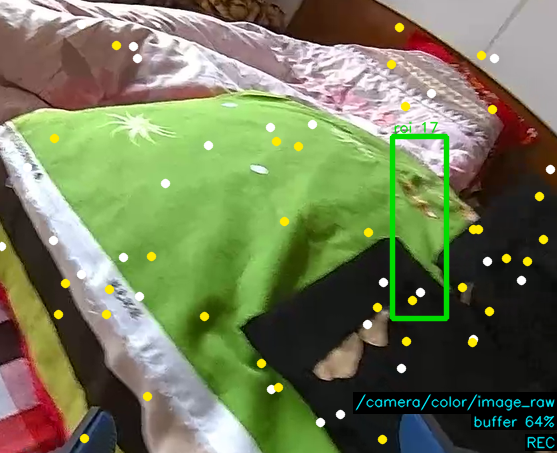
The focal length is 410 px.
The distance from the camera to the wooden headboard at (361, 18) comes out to 1658 mm.
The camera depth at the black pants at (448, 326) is 238 mm.
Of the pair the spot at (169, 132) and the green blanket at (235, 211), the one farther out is the spot at (169, 132).
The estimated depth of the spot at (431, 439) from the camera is 87 mm.
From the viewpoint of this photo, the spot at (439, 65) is 1303 mm away.
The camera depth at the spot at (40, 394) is 245 mm.
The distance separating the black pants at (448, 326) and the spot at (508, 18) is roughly 1669 mm.
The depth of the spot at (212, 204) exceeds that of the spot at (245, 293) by 37 mm.
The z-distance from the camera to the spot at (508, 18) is 1342 mm.
